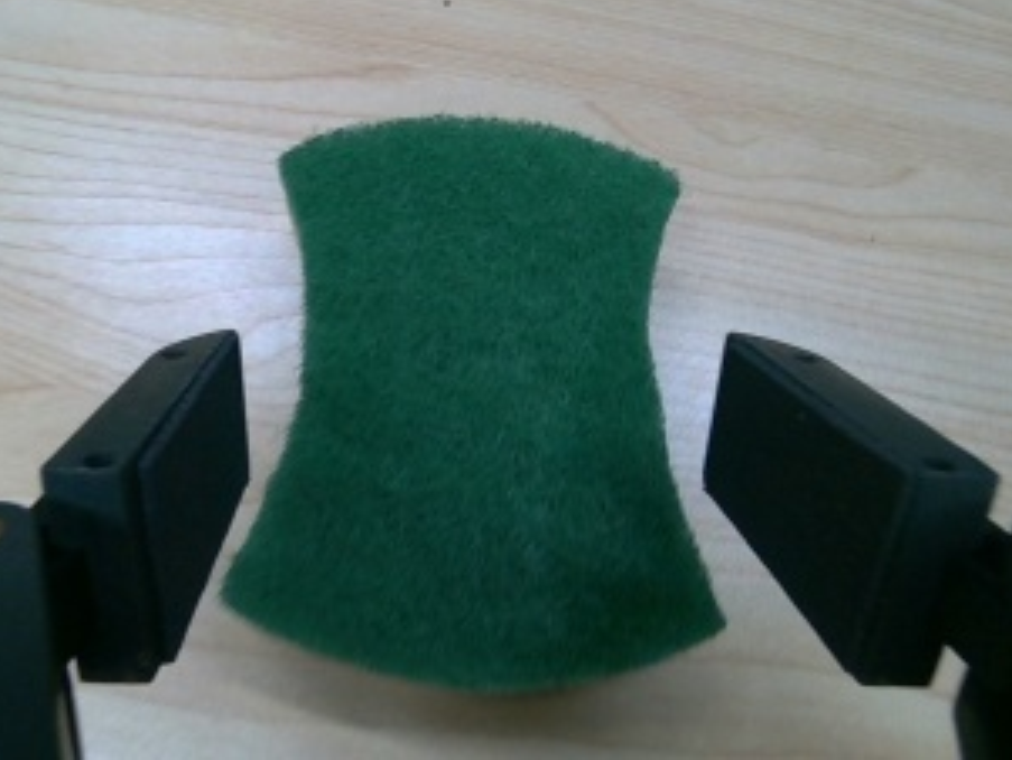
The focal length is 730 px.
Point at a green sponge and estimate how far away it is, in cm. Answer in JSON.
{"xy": [465, 556], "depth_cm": 11.1}
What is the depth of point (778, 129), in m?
0.170
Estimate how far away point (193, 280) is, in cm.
15.6
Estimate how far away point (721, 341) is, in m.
0.152
